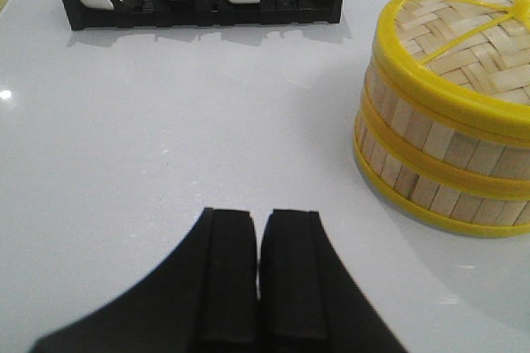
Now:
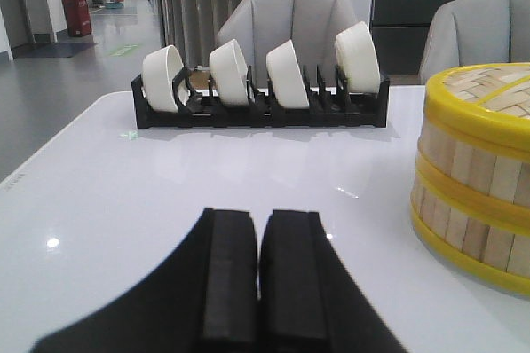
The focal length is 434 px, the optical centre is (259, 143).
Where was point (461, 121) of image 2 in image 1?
[405, 82]
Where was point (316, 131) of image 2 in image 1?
[267, 30]
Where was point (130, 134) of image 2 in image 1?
[65, 37]
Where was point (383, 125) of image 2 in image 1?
[337, 20]
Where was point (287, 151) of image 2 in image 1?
[237, 59]
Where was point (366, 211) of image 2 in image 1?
[312, 137]
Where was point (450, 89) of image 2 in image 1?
[400, 33]
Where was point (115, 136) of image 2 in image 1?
[48, 40]
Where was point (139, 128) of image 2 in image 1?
[74, 29]
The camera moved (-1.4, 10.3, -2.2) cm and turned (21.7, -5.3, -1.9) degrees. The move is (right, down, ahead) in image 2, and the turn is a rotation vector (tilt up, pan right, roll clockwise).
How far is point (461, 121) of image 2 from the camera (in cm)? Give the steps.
In image 1: (405, 82)
Lens distortion: small
Corrected for the turn = (405, 82) rotated by (-21.7, 5.3, 1.9) degrees = (455, 256)
Disparity in y = 256 − 121 = 135 px
Pixels from centre = 256 − 143 = 113 px
Depth = (focal length × move down − pixels from centre × move ahead) / disparity = (434 × 10.3 − 113 × (-2.2)) / 135 = (4470.2 − (-248.6)) / 135 = 4718.8 / 135 = 35.0 cm
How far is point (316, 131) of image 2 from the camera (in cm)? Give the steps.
In image 1: (267, 30)
Lens distortion: small
Corrected for the turn = (267, 30) rotated by (-21.7, 5.3, 1.9) degrees = (308, 198)
Disparity in y = 198 − 131 = 67 px
Pixels from centre = 198 − 143 = 55 px
Depth = (focal length × move down − pixels from centre × move ahead) / disparity = (434 × 10.3 − 55 × (-2.2)) / 67 = (4470.2 − (-121)) / 67 = 4591.2 / 67 = 68.5 cm
